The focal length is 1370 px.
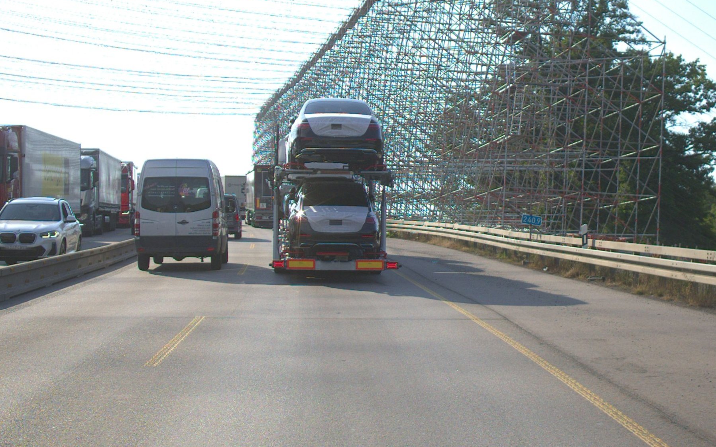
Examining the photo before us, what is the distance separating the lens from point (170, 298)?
22.3 meters

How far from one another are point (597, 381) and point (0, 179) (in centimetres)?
3163

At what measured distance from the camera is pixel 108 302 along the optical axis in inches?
825

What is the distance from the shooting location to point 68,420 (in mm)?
9489

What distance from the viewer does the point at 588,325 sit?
17.8m

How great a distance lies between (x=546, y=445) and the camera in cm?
888

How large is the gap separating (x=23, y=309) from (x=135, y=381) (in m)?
8.50

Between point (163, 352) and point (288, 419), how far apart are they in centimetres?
457

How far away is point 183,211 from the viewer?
30801 mm

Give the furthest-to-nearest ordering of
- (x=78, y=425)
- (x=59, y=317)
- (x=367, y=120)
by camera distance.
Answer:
(x=367, y=120), (x=59, y=317), (x=78, y=425)

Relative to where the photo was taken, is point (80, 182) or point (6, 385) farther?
point (80, 182)

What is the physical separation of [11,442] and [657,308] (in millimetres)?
14149

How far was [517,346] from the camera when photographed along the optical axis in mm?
14907

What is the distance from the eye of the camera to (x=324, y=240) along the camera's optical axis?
2671cm

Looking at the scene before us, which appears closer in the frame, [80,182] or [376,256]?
[376,256]

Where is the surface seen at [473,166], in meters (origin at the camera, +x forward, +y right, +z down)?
(65.15, 5.49, -2.68)

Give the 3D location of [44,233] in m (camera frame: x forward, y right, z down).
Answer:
(31.57, -7.24, 0.22)

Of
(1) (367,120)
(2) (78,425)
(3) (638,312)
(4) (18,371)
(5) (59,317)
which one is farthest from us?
(1) (367,120)

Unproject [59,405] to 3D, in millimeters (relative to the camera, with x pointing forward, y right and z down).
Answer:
(10378, -2267, 1373)

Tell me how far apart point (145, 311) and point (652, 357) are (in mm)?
8095

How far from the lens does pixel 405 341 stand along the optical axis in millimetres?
15405

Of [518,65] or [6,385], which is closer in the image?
[6,385]

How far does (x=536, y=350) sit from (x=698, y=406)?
4056 mm
